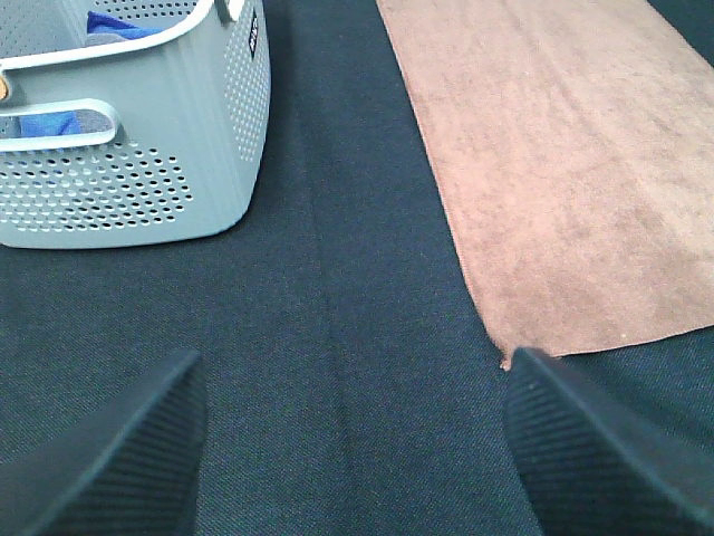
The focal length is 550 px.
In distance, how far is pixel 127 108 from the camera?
36.7 cm

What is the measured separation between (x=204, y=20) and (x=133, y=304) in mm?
221

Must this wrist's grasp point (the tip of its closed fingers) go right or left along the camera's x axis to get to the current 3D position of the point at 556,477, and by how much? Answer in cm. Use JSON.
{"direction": "right", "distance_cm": 3.5}

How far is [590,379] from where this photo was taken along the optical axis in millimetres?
377

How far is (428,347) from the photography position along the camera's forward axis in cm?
39.8

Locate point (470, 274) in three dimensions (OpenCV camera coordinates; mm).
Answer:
(92, 24, 439)

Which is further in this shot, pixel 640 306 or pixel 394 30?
pixel 394 30

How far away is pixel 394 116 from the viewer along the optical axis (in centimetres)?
57.6

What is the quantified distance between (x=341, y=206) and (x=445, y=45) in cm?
28.7

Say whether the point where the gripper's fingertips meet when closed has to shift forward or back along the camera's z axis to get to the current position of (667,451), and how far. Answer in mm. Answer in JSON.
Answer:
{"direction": "back", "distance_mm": 42}

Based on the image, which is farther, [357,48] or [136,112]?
[357,48]

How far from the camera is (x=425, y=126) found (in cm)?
56.3

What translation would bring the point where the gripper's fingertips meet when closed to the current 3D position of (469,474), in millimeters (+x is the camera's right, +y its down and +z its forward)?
(70, 110, 220)

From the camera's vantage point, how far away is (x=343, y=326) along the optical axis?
41.4 cm

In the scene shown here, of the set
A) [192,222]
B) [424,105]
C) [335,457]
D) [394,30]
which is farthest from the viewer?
[394,30]

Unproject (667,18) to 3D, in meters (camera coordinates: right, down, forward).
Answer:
(0.378, -0.272, 0.672)

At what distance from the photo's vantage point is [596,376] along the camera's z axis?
1.238 feet

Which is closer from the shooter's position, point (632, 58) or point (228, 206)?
point (228, 206)

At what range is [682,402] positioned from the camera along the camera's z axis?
14.27 inches

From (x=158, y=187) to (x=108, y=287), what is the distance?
97mm

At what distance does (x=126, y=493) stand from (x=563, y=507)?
0.071m

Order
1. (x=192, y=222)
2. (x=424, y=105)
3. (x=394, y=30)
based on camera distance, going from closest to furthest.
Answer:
(x=192, y=222)
(x=424, y=105)
(x=394, y=30)

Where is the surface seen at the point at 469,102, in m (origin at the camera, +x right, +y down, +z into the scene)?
(0.121, -0.150, 0.586)

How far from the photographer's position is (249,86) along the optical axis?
1.584 feet

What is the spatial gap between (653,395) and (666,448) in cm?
33.3

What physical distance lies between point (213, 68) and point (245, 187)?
0.371ft

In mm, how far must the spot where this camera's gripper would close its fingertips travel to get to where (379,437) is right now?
255
